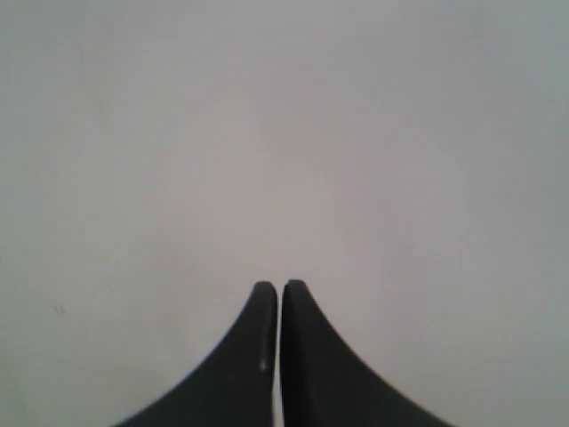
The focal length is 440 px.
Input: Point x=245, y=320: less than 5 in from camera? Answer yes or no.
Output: Yes.
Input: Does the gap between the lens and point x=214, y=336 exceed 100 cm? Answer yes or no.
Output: No.
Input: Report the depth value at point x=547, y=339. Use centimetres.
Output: I'd say 53.7 cm.
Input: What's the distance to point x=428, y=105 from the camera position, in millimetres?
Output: That's 532 mm.
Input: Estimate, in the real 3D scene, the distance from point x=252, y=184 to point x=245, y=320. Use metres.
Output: It's about 0.498 m.
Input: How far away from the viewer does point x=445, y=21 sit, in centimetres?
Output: 51.4 cm, roughly.
